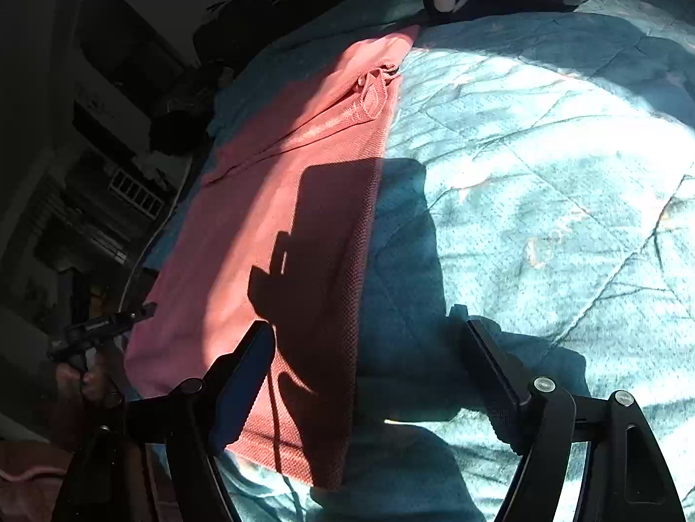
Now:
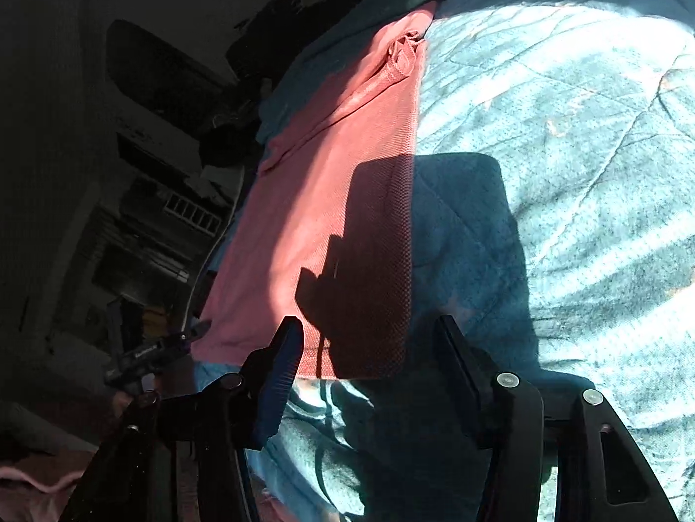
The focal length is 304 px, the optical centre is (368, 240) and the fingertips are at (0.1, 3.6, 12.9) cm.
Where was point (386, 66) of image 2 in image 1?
[352, 100]
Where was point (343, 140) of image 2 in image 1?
[292, 181]
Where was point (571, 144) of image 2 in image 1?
[548, 282]
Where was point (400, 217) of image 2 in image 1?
[348, 305]
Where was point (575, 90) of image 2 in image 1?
[566, 204]
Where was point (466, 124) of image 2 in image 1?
[434, 211]
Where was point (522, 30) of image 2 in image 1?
[516, 98]
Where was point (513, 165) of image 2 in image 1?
[481, 295]
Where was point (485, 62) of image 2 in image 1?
[467, 129]
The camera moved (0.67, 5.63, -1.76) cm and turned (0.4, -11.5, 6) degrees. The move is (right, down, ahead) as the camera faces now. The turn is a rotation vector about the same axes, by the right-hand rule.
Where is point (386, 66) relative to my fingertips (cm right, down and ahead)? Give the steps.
In image 1: (352, 100)
Lens distortion: too large to triangulate
Depth ≈ 28.4 cm
Right of the camera ≈ 1.9 cm
Down from the camera ≈ -18.4 cm
From the fingertips = (right, down, depth) − fingertips = (1.9, -18.4, 28.4) − (0.1, 3.6, 12.9) = (1.8, -22.0, 15.5) cm
Between the fingers? no
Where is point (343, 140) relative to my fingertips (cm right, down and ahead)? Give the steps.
In image 1: (292, 181)
Lens distortion: small
Without the rotation = (292, 181) rotated by (-0.4, 11.5, -6) degrees = (349, 190)
Disparity in y = 190 − 140 = 50 px
Pixels from centre = 190 − 240 = -50 px
Depth = (focal length × move down − pixels from centre × move ahead) / disparity = (304 × 5.63 − (-50) × (-1.76)) / 50 = (1711.52 − 88) / 50 = 1623.52 / 50 = 32.5 cm
Right of the camera ≈ -2.8 cm
Down from the camera ≈ -11.0 cm
From the fingertips = (right, down, depth) − fingertips = (-2.8, -11.0, 32.5) − (0.1, 3.6, 12.9) = (-2.9, -14.6, 19.6) cm
Between the fingers? no
